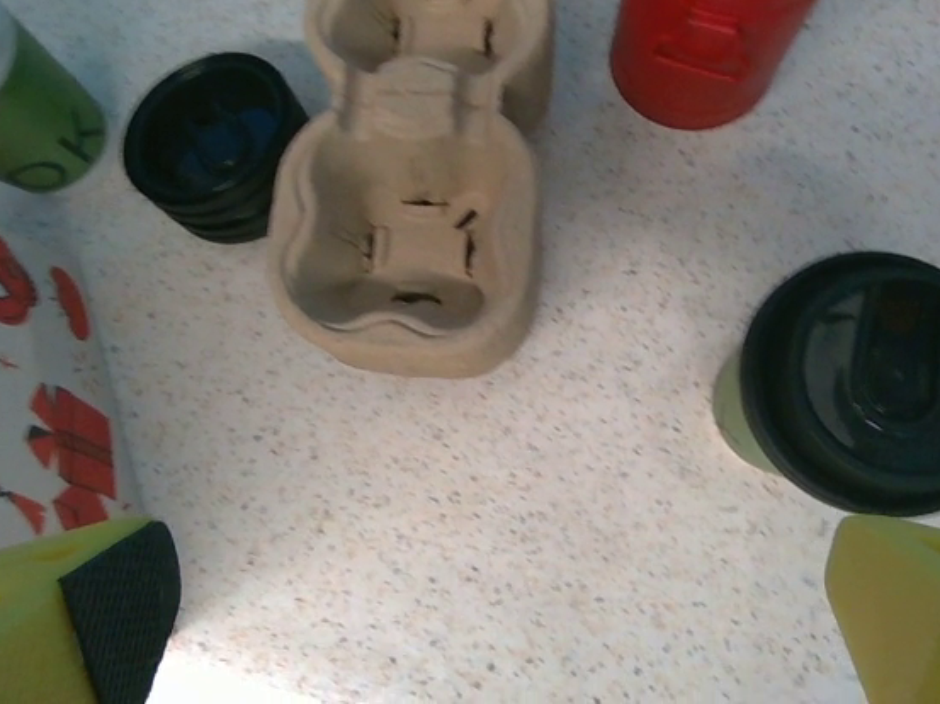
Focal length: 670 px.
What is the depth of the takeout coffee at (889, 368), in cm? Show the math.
Real size ≈ 8.4 cm
Opposite edges: (823, 502), (939, 269)
Size in the image = √((939 − 823)² + (502 − 269)²) = 260 px
Depth = focal length × real size ÷ size in the image = 670 × 8.4 ÷ 260 = 21.6 cm
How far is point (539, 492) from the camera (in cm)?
32.5
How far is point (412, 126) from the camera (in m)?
0.268
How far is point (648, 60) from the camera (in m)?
0.316
